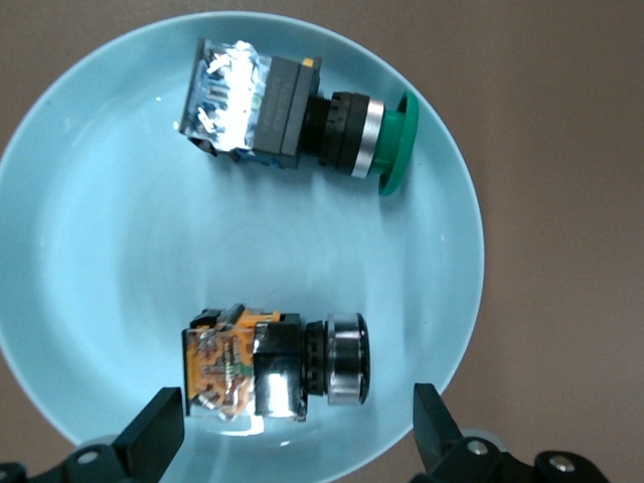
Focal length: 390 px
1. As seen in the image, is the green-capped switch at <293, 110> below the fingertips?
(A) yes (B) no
B
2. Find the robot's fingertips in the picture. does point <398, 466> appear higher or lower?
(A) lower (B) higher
A
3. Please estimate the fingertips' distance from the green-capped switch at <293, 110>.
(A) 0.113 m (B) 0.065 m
A
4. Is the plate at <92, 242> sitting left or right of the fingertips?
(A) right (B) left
B
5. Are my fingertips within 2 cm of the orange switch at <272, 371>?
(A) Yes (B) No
B
